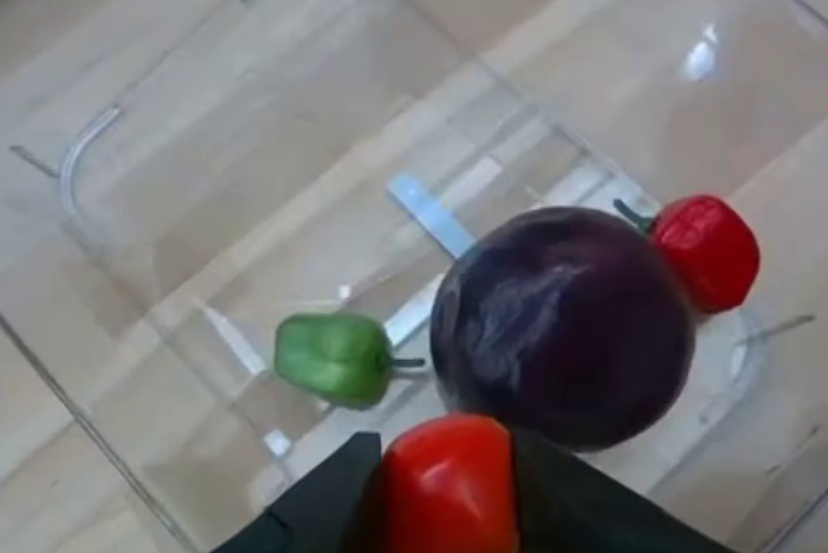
> 6 cm of clearance, enough for the small green pepper?
Yes
> How far is the round purple vegetable from where the picture was taken in cm?
15.8 cm
> Please give distance of the round purple vegetable located at (x=565, y=328) from the small green pepper located at (x=332, y=360). Report lengths in cm.
6.9 cm
> I want to know how far the small green pepper is from the camera. Report lengths in cm.
19.2 cm
